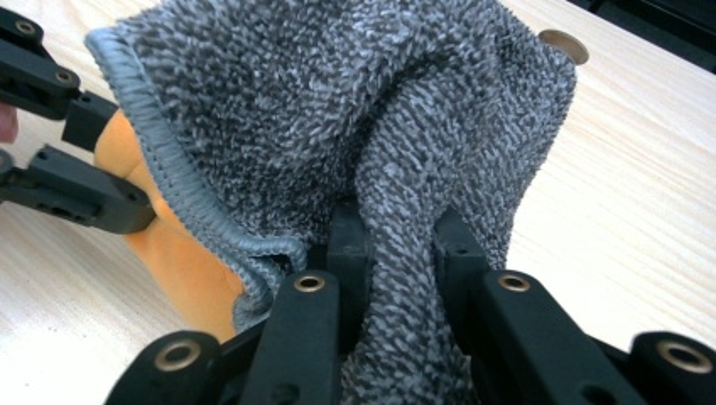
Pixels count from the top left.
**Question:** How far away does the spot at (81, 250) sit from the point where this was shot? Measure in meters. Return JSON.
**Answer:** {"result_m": 0.177}

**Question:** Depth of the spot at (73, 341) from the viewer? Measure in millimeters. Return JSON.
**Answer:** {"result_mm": 158}

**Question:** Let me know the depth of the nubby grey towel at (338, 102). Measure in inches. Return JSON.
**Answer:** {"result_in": 3.3}

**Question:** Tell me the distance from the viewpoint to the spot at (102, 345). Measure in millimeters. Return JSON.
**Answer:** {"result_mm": 159}

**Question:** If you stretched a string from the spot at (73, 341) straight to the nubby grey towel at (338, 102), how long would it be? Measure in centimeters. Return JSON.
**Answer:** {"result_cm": 16.4}

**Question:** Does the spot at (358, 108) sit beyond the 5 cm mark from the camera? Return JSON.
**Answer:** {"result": true}

